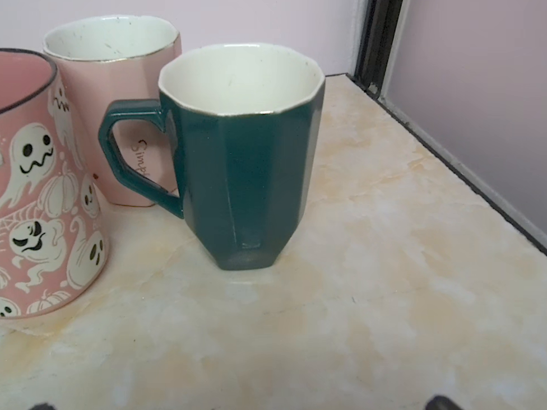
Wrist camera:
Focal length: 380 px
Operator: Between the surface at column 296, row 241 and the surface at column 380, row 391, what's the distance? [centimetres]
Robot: Roughly 10.6 cm.
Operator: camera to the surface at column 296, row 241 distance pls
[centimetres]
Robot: Roughly 27.1 cm.
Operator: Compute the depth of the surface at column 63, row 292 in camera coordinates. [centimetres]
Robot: Roughly 21.2 cm.
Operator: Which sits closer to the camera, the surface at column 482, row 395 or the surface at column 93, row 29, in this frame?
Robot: The surface at column 482, row 395.
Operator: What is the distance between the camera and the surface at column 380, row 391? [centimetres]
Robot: Roughly 19.7 cm.
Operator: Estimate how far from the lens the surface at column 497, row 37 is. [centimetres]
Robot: Roughly 37.3 cm.
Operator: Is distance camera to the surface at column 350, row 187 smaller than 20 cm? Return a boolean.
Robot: False
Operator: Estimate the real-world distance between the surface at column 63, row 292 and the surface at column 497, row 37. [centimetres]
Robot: Roughly 41.6 cm.
